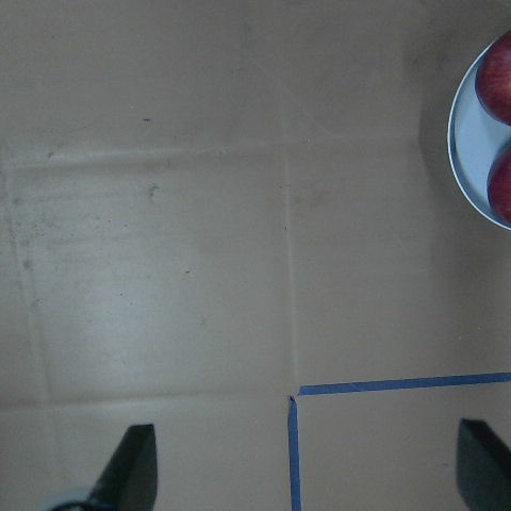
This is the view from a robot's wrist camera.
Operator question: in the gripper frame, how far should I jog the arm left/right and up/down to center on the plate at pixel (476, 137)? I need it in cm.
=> right 17.2 centimetres, then up 13.6 centimetres
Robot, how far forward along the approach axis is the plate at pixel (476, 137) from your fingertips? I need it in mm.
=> 289 millimetres
